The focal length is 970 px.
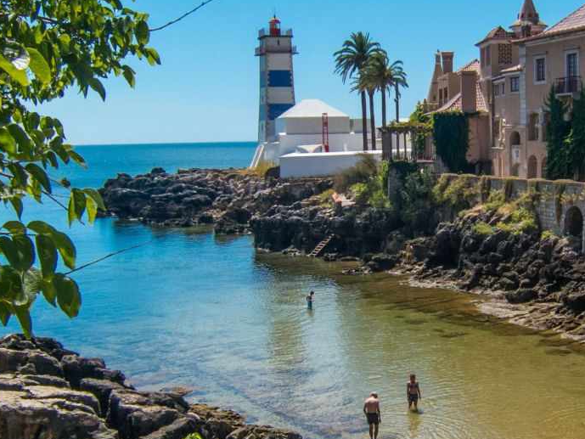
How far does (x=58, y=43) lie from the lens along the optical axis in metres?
7.77

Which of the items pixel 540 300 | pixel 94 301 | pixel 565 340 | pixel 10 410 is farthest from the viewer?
pixel 94 301

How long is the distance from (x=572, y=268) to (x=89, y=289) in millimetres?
26595

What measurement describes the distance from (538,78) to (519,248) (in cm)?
1114

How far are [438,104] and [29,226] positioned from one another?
226 feet

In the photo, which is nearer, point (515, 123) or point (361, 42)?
point (515, 123)

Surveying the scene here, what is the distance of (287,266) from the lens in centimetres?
5883

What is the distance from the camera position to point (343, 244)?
60.8 m

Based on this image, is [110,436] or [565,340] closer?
[110,436]

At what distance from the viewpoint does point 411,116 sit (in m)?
70.3

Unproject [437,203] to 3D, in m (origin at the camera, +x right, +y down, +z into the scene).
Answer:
(8.44, -0.94, 55.79)

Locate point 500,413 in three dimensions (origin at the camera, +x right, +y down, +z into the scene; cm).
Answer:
(564, 528, 2588)

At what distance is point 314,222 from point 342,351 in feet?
99.2

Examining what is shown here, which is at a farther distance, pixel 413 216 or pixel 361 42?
pixel 361 42

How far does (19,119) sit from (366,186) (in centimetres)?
5781

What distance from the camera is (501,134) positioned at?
56.4 meters

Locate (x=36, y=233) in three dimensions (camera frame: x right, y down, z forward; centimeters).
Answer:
(-123, 7, 487)

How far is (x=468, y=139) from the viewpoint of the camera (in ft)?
198

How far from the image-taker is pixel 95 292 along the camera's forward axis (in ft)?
172

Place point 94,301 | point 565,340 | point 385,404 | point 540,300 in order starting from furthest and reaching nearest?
point 94,301, point 540,300, point 565,340, point 385,404

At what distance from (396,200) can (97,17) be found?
52.1m

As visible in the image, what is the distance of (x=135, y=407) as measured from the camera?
21098 mm

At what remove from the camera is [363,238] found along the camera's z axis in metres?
59.3
